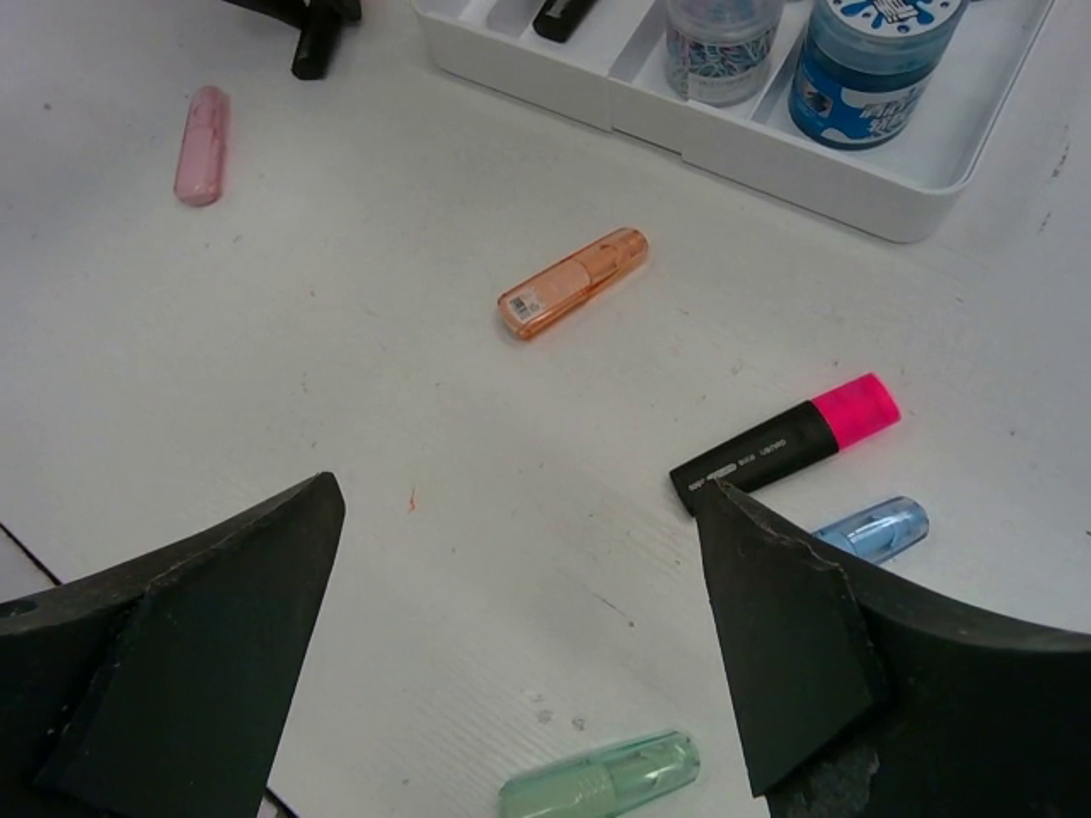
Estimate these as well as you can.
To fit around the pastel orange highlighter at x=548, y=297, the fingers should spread 2.4 cm.
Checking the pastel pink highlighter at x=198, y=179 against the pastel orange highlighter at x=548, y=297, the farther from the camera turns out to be the pastel pink highlighter.
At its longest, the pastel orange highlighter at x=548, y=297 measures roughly 8.6 cm.
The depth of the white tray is 30.6 cm.
